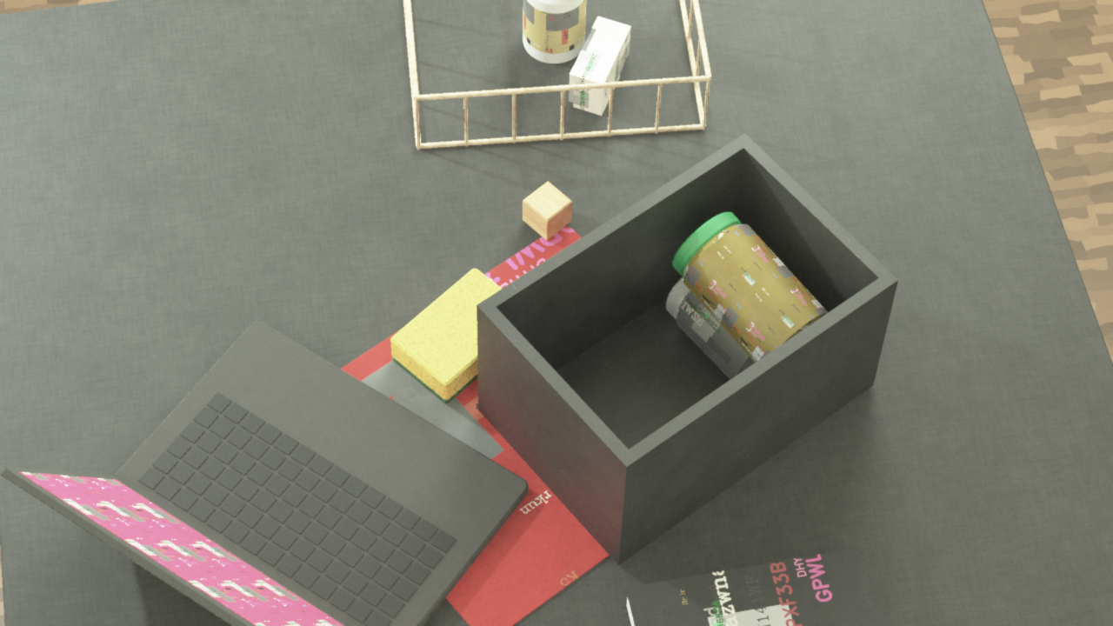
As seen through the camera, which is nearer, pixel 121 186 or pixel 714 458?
pixel 714 458

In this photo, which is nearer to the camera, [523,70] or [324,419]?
[324,419]

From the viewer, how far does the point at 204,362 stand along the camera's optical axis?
221.4 cm

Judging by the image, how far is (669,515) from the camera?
209.9 cm

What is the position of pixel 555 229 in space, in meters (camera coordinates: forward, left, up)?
(2.290, 0.001, 0.079)

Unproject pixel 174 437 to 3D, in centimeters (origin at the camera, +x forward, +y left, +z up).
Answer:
(215.3, 33.9, -11.1)

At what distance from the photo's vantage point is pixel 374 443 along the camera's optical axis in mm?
2153

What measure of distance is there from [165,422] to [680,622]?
0.50 m

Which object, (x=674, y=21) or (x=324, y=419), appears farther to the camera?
(x=674, y=21)

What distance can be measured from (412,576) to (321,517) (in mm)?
99

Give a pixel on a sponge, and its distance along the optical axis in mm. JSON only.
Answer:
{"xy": [445, 338], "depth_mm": 2189}

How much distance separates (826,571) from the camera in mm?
2070

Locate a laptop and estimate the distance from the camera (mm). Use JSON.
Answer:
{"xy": [293, 496], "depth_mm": 2121}

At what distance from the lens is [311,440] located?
215.4cm

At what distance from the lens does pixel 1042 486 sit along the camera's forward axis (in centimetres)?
215.7

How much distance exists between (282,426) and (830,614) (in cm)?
51.3

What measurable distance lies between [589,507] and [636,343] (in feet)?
0.67

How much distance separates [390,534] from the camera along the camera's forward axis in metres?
2.10

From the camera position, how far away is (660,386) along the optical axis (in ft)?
7.22
